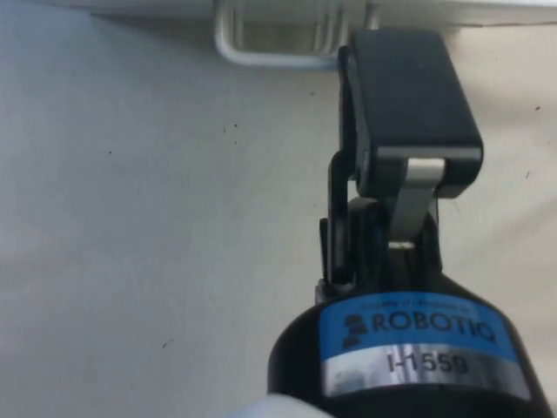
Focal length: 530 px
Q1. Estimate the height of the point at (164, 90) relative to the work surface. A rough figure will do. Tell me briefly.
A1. Relative to the work surface, the height of the point at (164, 90) is 0 cm.

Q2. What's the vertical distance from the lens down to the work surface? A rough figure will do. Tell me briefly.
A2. The camera is 53 cm above the work surface.

